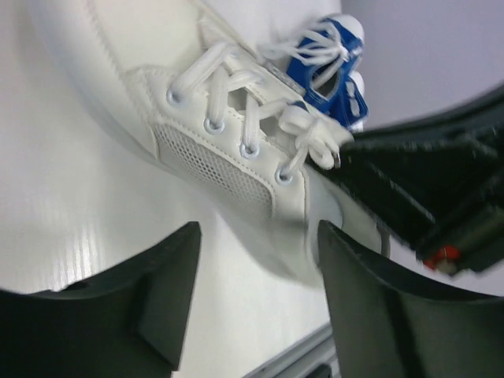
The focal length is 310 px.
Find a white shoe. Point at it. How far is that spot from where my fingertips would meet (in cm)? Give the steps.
Where the fingertips would meet: at (257, 229), depth ~ 14.9 cm
White shoe: at (161, 71), depth ~ 13.4 cm
Ahead = object depth - fingertip depth = 13.4 - 14.9 = -1.5 cm
Right of the fingertips ~ -4.2 cm
Down from the fingertips ~ -7.1 cm
Total distance = sqrt(ahead**2 + right**2 + down**2) = sqrt((-1.5)**2 + (-4.2)**2 + (-7.1)**2) = 8.4 cm
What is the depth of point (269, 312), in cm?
35.7
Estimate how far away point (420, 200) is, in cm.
15.7
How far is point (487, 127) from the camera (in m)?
0.127
